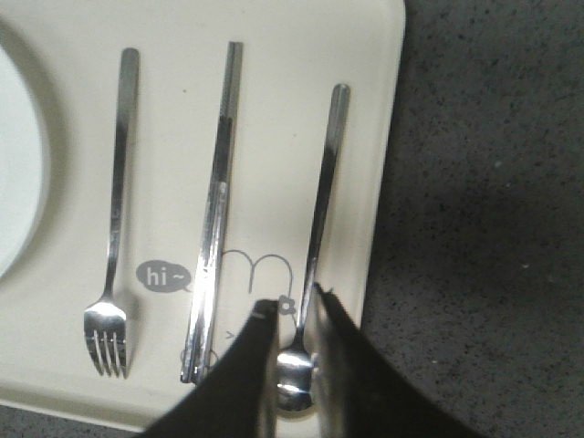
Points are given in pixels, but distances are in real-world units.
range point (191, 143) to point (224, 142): 2 cm
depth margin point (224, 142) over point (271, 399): 15 cm
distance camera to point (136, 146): 25 cm
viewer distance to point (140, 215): 26 cm
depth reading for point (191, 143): 25 cm
